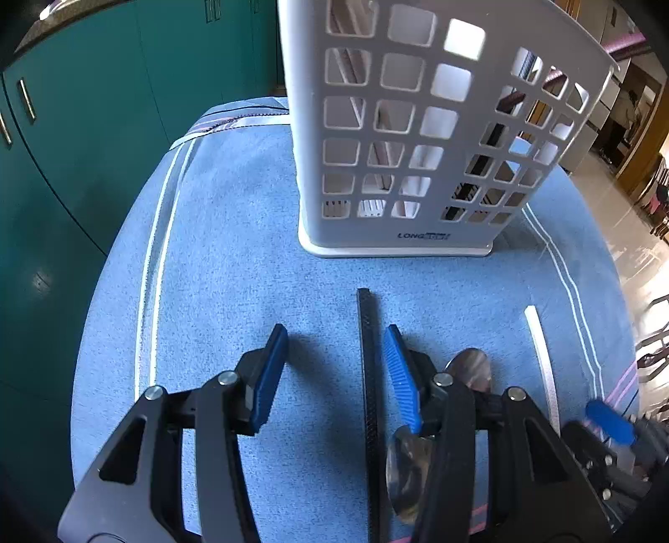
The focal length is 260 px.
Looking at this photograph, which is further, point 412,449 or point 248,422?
point 412,449

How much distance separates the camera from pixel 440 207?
12.4 centimetres

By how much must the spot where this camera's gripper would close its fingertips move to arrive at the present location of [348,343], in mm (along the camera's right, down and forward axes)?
(8, 6, 1)

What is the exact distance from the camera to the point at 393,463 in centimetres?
9.6

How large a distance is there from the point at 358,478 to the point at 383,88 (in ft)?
0.536

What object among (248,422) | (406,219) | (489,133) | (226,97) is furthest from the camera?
(226,97)

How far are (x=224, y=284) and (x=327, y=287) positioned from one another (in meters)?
0.061

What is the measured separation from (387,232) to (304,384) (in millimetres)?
94

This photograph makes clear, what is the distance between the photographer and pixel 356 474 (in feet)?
0.309

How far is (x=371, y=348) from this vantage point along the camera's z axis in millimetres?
130

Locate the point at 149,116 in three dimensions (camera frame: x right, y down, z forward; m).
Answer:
(-0.479, -0.387, 0.450)

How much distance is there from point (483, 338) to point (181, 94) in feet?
2.912

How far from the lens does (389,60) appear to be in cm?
6.3

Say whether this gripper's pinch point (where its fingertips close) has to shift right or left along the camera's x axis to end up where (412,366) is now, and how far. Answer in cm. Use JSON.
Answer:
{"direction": "right", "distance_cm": 2.9}

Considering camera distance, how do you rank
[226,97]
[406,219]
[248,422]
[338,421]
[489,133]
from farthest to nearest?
[226,97] > [406,219] > [338,421] > [489,133] > [248,422]

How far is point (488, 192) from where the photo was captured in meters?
0.113

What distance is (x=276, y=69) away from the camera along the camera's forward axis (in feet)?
4.020

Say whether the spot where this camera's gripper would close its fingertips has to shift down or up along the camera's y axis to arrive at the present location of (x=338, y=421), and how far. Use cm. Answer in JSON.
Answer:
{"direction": "down", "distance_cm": 4.1}

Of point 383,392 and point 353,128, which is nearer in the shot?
point 353,128

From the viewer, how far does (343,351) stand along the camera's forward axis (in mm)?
129

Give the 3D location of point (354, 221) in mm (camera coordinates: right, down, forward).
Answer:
(11, -24, 134)

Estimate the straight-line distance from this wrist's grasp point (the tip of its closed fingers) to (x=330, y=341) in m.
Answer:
0.005

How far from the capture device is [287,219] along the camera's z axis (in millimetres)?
170

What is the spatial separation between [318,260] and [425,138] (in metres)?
0.095

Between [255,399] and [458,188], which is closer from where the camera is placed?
[255,399]

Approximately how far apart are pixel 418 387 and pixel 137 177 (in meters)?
0.720

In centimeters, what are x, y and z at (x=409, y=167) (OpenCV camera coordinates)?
(3.2, -4.2, 10.1)
